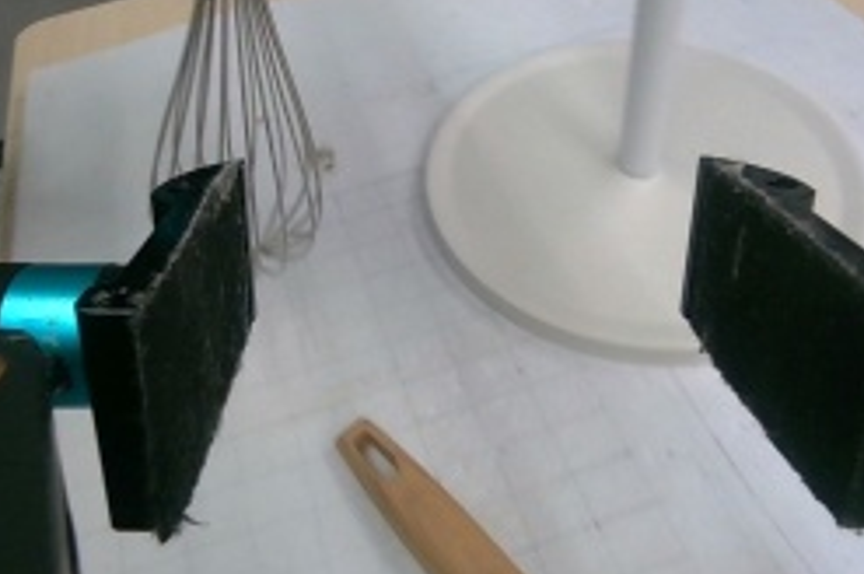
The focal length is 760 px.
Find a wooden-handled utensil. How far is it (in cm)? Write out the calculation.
Pixel: (466, 561)
Edges: (411, 545), (457, 503)
Size in the image = √((457 − 411)² + (545 − 503)²) = 62 px
Actual size ≈ 2.1 cm
Distance from the camera = focal length × actual size / size in the image = 760 × 2.1 / 62 = 25.7 cm
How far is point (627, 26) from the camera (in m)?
0.477
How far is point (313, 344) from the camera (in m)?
0.332
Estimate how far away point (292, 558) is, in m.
0.269
